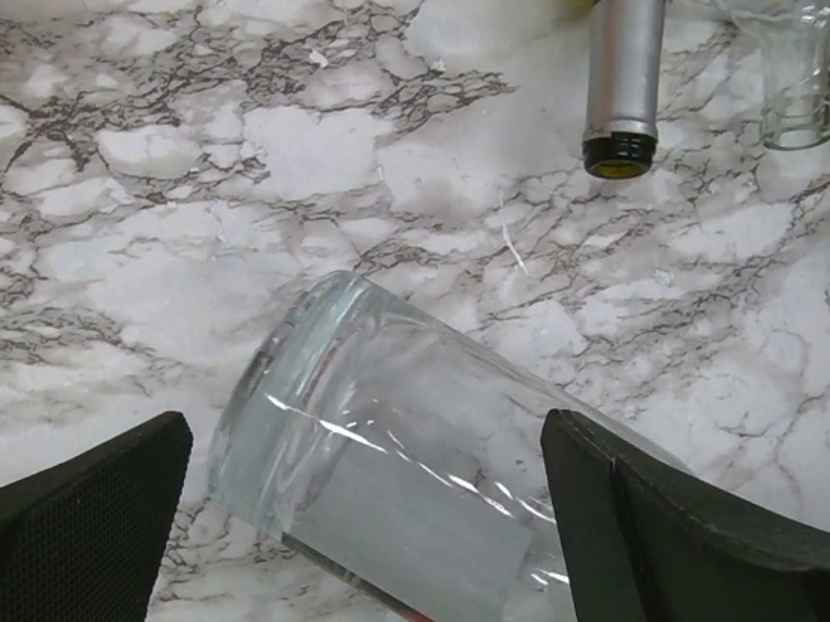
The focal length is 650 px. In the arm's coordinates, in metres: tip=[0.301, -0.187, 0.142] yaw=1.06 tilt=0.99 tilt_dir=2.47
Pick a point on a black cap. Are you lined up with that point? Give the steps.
Black cap: at (616, 154)
Spot straight below the gripper: (306, 417)
Gap right in the picture ≈ 0.113 m
Gap up in the picture ≈ 0.101 m
Picture right, in the arm's axes = (cos(yaw), sin(yaw)) = (cos(1.06), sin(1.06)) = (0.489, 0.872)
Picture up, in the arm's axes = (-sin(yaw), cos(yaw)) = (-0.872, 0.489)
Move = gap right × picture right + gap up × picture up = 0.113 × (0.489, 0.872) + 0.101 × (-0.872, 0.489) = (-0.033, 0.148) m
Target = tip + move = (0.301, -0.187) + (-0.033, 0.148) = (0.268, -0.039) m
Length of the move = √((-0.033)² + 0.148²) = 0.152 m
Lined up (within 0.02 m)? 0.152 ≥ 0.02, so no
